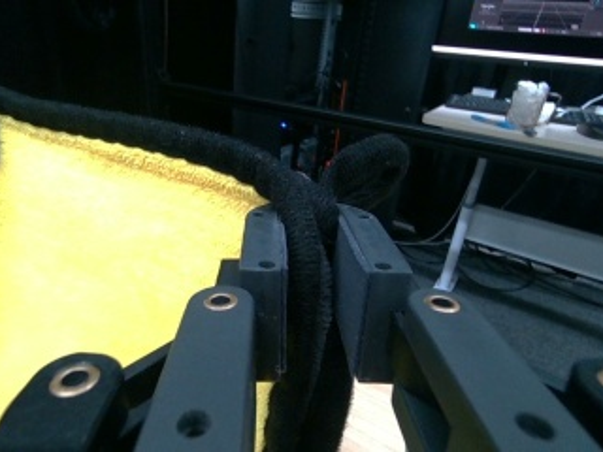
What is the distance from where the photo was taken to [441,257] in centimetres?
189.8

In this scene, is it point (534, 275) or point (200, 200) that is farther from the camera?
point (534, 275)

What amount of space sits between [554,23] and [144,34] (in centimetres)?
123.4

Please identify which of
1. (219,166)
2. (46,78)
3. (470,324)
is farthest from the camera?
(46,78)

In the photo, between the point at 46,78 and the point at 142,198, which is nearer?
the point at 142,198

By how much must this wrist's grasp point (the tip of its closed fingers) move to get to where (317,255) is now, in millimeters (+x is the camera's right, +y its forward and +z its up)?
(2, -23, 0)

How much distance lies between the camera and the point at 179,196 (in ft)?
0.40

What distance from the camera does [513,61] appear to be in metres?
1.33

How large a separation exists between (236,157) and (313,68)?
1958 mm

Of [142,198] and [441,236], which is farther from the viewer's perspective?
[441,236]

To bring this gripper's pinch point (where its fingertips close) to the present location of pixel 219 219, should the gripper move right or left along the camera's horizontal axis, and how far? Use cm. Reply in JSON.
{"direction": "left", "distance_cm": 2.5}

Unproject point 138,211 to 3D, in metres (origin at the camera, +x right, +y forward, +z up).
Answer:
(-0.056, 0.136, 0.005)

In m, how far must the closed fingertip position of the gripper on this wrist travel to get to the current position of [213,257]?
0.03

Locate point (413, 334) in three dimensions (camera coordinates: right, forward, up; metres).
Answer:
(0.018, 0.067, -0.017)

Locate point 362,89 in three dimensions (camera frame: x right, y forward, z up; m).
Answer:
(0.245, 1.678, 0.554)

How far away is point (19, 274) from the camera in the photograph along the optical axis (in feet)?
0.52

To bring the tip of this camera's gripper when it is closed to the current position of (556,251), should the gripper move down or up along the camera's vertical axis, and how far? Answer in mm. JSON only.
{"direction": "down", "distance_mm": 80}

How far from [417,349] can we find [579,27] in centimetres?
151.7

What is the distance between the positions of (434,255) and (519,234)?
0.47 m

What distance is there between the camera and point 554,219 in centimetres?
173.1

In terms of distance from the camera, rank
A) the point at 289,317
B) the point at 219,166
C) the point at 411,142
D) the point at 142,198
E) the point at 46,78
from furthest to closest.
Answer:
the point at 46,78
the point at 411,142
the point at 142,198
the point at 219,166
the point at 289,317

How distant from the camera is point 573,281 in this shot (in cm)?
180.8

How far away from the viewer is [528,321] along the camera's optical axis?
154.9 cm

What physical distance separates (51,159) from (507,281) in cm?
189.9

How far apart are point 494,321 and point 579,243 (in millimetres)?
380

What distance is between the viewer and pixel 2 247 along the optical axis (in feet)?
0.52

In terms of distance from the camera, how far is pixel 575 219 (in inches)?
66.77
